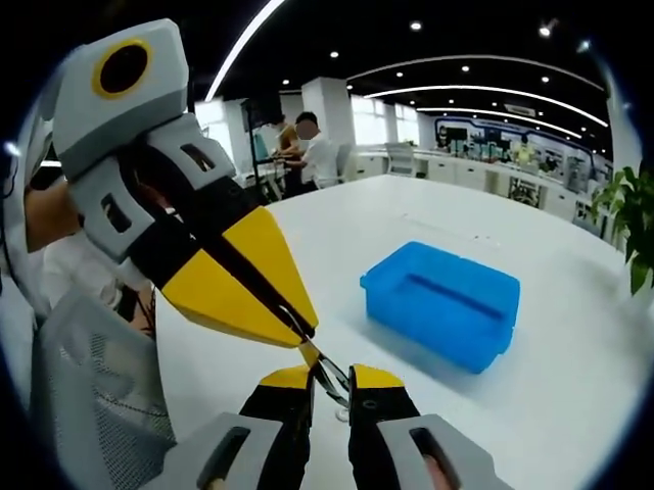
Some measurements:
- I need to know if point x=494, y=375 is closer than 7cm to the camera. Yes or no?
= no
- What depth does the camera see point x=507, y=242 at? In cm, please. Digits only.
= 36
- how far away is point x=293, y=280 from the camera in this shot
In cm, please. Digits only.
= 7
